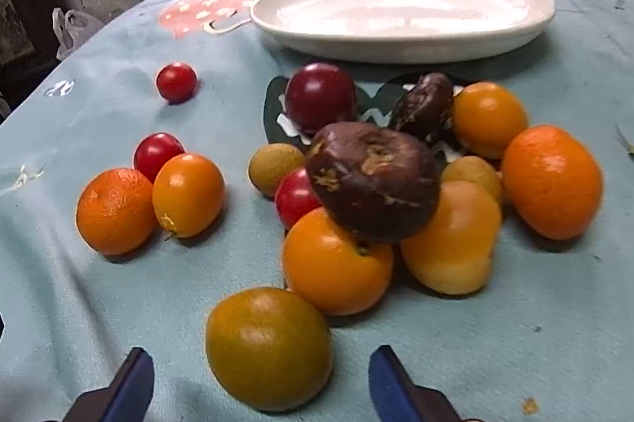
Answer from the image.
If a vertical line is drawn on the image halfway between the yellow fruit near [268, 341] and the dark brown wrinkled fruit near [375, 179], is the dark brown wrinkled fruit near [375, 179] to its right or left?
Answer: right
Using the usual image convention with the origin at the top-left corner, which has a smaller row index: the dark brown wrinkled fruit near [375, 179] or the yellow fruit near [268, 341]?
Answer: the dark brown wrinkled fruit
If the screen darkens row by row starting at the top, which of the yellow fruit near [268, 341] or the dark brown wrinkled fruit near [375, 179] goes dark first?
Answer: the dark brown wrinkled fruit
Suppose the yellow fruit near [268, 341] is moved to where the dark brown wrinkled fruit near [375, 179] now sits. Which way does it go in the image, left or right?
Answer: right
